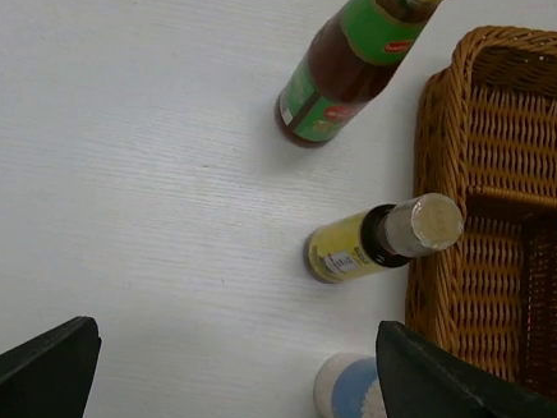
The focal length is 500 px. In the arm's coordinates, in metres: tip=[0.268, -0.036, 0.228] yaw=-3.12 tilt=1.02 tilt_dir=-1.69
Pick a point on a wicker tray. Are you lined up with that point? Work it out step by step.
Wicker tray: pixel (544, 132)
Where the gripper would land if it went straight down: (179, 333)
Gap right in the image ~ 0.304 m
Gap up in the image ~ 0.170 m
Image right, in the arm's axes = (cos(yaw), sin(yaw)) = (cos(-3.12), sin(-3.12)) = (-1.000, -0.022)
Image up, in the arm's axes = (-sin(yaw), cos(yaw)) = (0.022, -1.000)
Move = gap right * image right + gap up * image up = 0.304 * (-1.000, -0.022) + 0.170 * (0.022, -1.000) = (-0.300, -0.177) m
Target = tip + move = (0.268, -0.036) + (-0.300, -0.177) = (-0.032, -0.213) m
Length of the move = sqrt((-0.300)**2 + (-0.177)**2) = 0.348 m
Lined up (within 0.02 m)? 0.348 >= 0.02, so no
